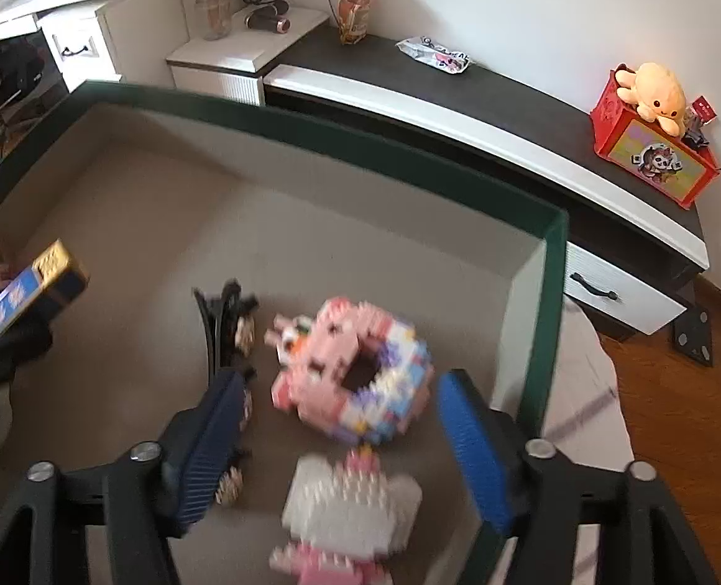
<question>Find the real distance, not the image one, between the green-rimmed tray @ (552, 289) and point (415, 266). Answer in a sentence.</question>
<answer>The straight-line distance between the green-rimmed tray @ (552, 289) and point (415, 266) is 7.2 cm.</answer>
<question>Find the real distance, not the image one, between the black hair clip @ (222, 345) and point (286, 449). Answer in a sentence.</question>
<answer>The straight-line distance between the black hair clip @ (222, 345) and point (286, 449) is 4.8 cm.</answer>
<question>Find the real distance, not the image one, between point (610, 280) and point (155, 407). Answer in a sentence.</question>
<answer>The straight-line distance between point (610, 280) and point (155, 407) is 99.4 cm.</answer>
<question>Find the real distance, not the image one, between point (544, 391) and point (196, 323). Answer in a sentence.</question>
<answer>The straight-line distance between point (544, 391) and point (196, 323) is 14.2 cm.</answer>
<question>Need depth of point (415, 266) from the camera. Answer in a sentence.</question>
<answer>From the viewpoint of this photo, point (415, 266) is 18.5 cm away.</answer>
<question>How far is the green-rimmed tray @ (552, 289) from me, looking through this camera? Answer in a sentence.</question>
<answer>The green-rimmed tray @ (552, 289) sits 13.0 cm from the camera.</answer>
